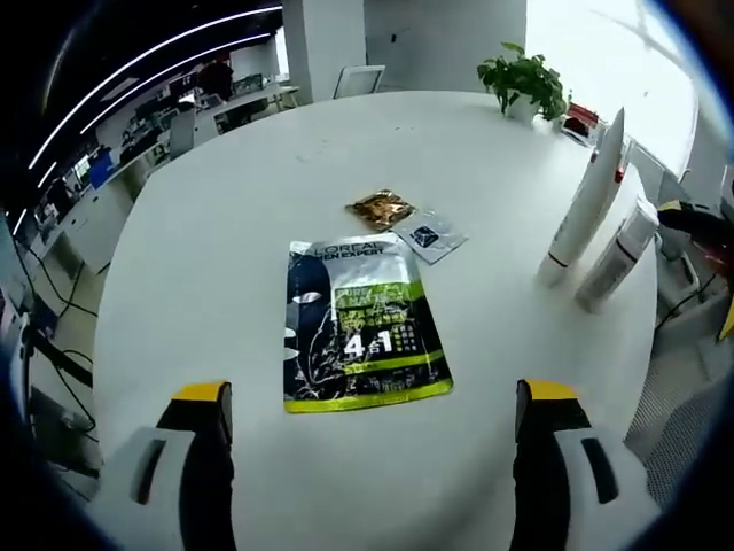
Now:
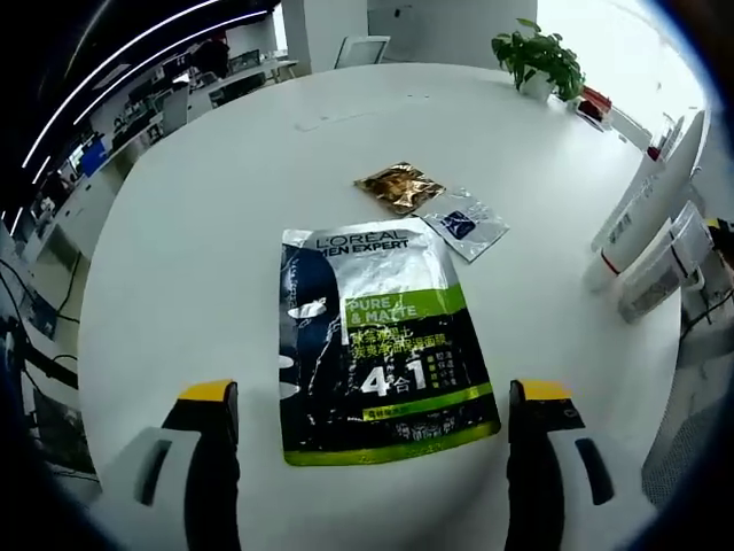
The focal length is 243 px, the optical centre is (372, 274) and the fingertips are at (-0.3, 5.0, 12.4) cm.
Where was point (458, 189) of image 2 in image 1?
[427, 210]
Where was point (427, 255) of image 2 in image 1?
[397, 259]
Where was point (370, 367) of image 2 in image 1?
[350, 336]
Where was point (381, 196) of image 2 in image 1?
[365, 217]
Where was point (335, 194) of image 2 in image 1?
[329, 215]
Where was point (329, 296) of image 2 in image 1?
[323, 287]
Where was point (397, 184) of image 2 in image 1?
[379, 207]
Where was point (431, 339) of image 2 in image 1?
[397, 316]
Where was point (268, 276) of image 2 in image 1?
[278, 274]
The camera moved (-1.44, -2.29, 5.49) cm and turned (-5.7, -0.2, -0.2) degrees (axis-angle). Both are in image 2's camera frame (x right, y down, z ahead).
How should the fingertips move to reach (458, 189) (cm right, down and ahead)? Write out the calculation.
Same point in image 1: (427, 210)
Lens distortion: too large to triangulate
Depth by eye ≈ 21.1 cm
Right of the camera ≈ 8.1 cm
Down from the camera ≈ -8.1 cm
From the fingertips = (right, down, depth) − fingertips = (8.1, -8.1, 21.1) − (-0.3, 5.0, 12.4) = (8.4, -13.1, 8.7) cm
Would the fingertips close on that exact spot? no
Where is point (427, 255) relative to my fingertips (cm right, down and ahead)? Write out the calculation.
Same point in image 1: (397, 259)
Lens distortion: small
With the camera's turn undone = (397, 259) rotated by (5.7, 0.2, 0.2) degrees = (398, 235)
Parallax in x = 398 − 427 = -29 px
Pixels from centre = 398 − 372 = 26 px
Depth = (focal length × move right − pixels from centre × move ahead) ÷ parallax = (243 × (-1.44) − 26 × 5.49) ÷ (-29) = (-349.92 − 142.74) ÷ (-29) = -492.66 ÷ (-29) = 17.0 cm
Right of the camera = (x − centre x) × depth ÷ focal length = (427 − 372) × 17.0 ÷ 243 = 3.8 cm
Down from the camera = (y − centre y) × depth ÷ focal length = (255 − 274) × 17.0 ÷ 243 = -1.3 cm
From the fingertips = (right, down, depth) − fingertips = (3.8, -1.3, 17.0) − (-0.3, 5.0, 12.4) = (4.1, -6.3, 4.6) cm
Would the fingertips close on that exact spot? no
